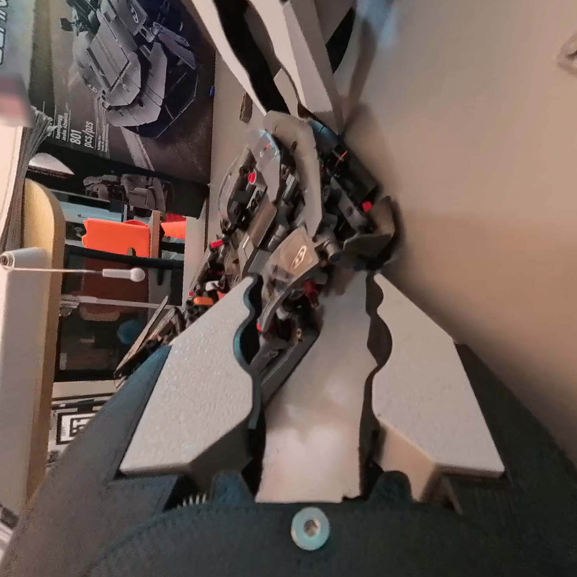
nearer item, the surface at column 514, row 416 vs the surface at column 292, row 393 ... The surface at column 514, row 416.
depth reading for the surface at column 470, row 465 ... 2 inches.
the surface at column 274, row 460 camera range ... 9 inches.
